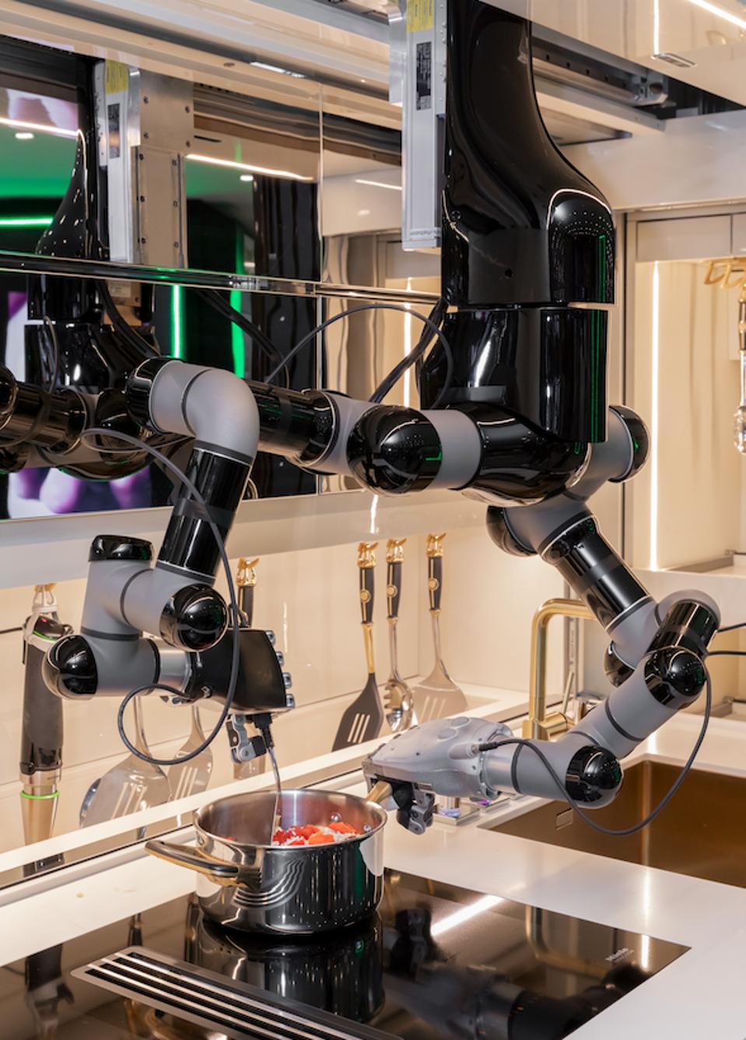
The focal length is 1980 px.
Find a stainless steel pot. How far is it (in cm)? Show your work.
Location: (282, 872)
Edge pixels: (145, 847), (383, 867)
Apparent span = √((383 - 145)² + (867 - 847)²) = 239 px
Real span ≈ 27.6 cm
Distance = focal length · real span / apparent span = 1980 · 27.6 / 239 = 228.7 cm
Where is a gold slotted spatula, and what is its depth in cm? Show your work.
Location: (369, 698)
Edge pixels: (361, 742), (371, 542)
Apparent span = √((371 - 361)² + (742 - 542)²) = 200 px
Real span ≈ 32.0 cm
Distance = focal length · real span / apparent span = 1980 · 32.0 / 200 = 316.8 cm
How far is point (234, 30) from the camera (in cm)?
232.4
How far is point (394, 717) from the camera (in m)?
3.196
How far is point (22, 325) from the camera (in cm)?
230.1
